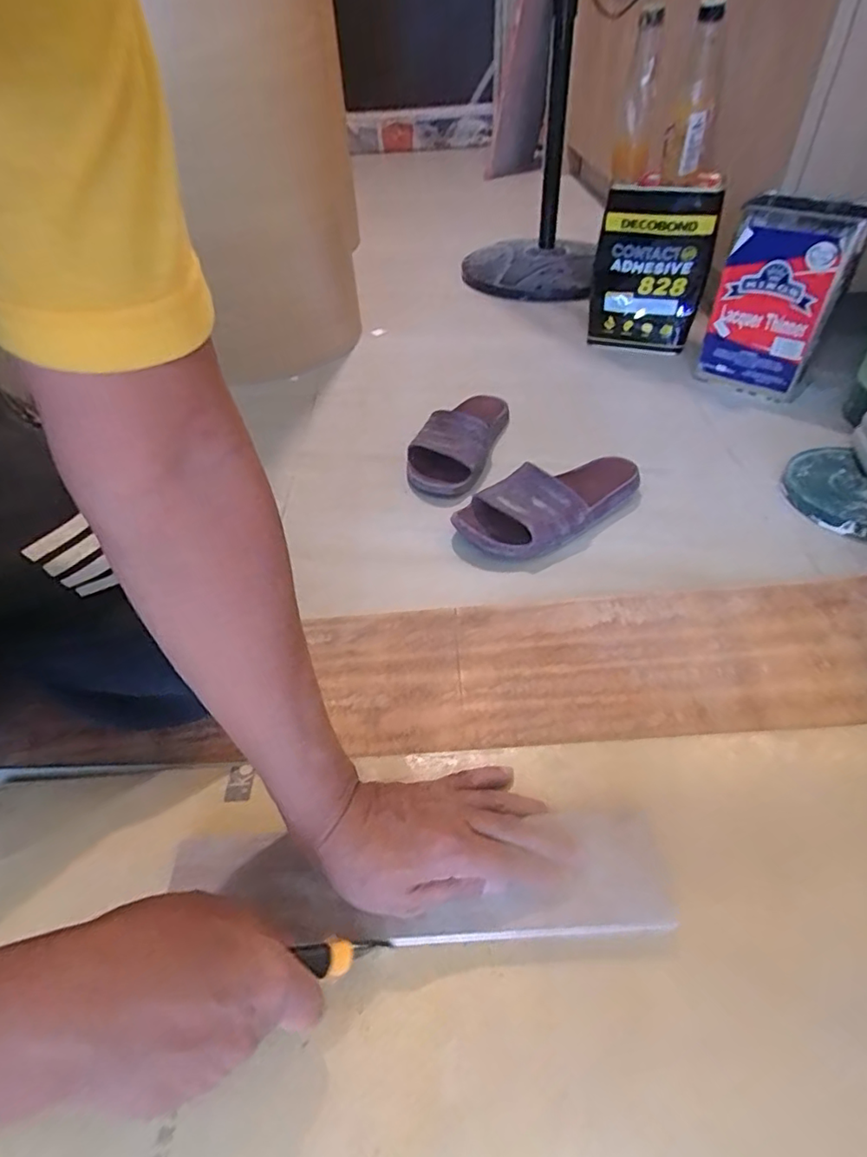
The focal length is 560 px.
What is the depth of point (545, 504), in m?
0.627
